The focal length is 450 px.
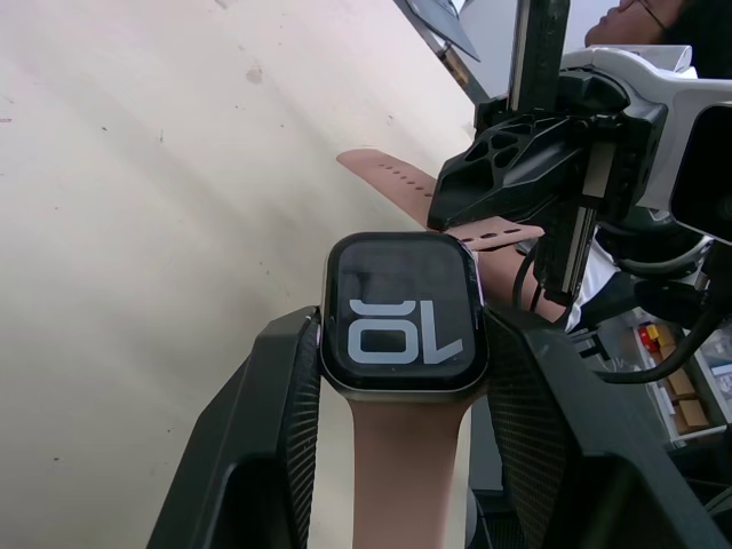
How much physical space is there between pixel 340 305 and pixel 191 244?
8.9cm

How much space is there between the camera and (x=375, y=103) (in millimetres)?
364

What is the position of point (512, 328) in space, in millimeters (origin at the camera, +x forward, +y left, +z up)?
(81, -27, -10)

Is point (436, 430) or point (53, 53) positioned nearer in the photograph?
point (436, 430)

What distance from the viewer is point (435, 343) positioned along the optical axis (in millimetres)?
92

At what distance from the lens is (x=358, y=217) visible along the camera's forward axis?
0.843 ft

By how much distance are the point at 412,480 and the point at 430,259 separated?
1.90 inches

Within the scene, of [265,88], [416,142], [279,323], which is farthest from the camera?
[416,142]

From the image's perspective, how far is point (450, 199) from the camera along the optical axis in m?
0.12

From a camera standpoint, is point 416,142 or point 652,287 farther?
point 416,142

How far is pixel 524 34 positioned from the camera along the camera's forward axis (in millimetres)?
133

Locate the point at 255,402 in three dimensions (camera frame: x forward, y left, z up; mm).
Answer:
(65, 15, -19)

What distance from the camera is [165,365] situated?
134 mm

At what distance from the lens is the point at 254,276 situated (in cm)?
17.8

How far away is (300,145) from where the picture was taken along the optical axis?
250 millimetres

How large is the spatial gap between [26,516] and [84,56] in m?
0.16

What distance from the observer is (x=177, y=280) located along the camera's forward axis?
0.15m

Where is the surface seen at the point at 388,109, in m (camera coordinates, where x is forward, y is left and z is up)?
(0.379, -0.022, 0.139)

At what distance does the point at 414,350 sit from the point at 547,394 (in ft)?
0.11

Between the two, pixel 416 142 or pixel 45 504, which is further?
pixel 416 142

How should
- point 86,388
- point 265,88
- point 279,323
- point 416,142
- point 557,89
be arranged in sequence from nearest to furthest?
point 279,323, point 86,388, point 557,89, point 265,88, point 416,142

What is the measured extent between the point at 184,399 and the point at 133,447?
0.02 meters

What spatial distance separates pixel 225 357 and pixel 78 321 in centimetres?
4.5
